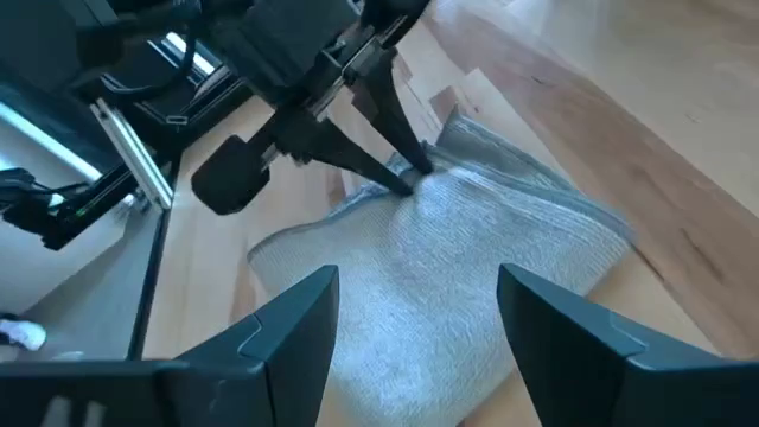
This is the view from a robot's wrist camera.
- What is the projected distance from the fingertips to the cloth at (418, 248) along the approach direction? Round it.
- 11 cm
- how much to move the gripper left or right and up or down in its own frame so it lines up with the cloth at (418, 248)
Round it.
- 1 cm to the right / 4 cm down
